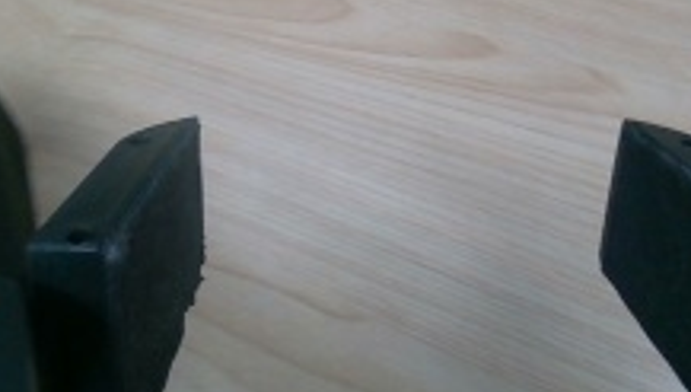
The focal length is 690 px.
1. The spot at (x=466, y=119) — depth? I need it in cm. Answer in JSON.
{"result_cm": 20.4}
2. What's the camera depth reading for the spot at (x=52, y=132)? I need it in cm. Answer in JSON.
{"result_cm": 21.9}
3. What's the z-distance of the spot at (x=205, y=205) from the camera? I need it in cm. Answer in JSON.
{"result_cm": 20.1}
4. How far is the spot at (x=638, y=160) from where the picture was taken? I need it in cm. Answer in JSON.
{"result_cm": 10.0}
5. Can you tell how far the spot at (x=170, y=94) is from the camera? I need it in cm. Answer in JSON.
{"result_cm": 22.1}
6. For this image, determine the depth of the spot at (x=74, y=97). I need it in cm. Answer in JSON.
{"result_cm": 22.5}
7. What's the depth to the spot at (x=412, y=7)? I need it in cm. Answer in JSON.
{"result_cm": 22.6}
